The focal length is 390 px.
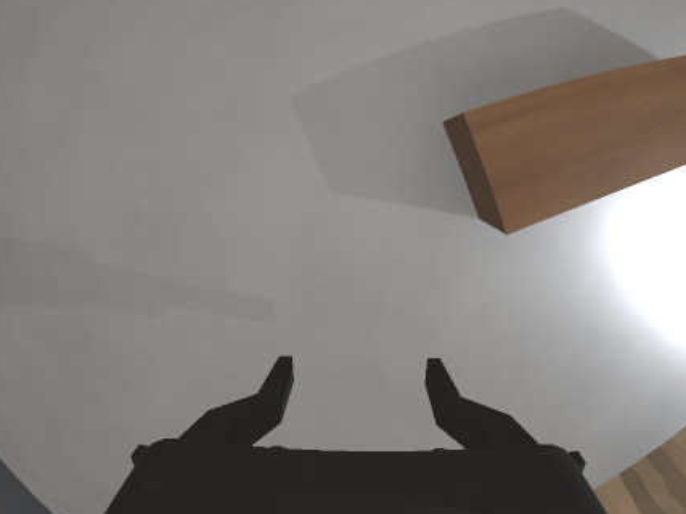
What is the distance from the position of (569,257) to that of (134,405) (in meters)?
0.241

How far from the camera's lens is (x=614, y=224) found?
5.96 inches

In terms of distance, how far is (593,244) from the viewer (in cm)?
15.5

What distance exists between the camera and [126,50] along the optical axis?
14.4cm

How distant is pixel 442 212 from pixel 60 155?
18.6 centimetres

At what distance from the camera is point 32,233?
168 millimetres

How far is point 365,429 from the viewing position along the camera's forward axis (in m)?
0.185

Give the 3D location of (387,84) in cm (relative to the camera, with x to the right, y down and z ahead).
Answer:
(1.7, -6.9, 14.5)

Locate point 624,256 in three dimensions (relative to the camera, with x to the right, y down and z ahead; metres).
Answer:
(0.135, -0.004, 0.155)

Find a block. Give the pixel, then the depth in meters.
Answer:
[588, 138], 0.112 meters

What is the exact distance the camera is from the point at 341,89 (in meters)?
0.146

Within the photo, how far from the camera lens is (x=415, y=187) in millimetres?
154

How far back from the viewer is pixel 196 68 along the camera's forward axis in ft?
0.479

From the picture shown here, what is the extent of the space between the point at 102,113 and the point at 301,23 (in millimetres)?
99

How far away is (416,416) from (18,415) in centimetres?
28.6
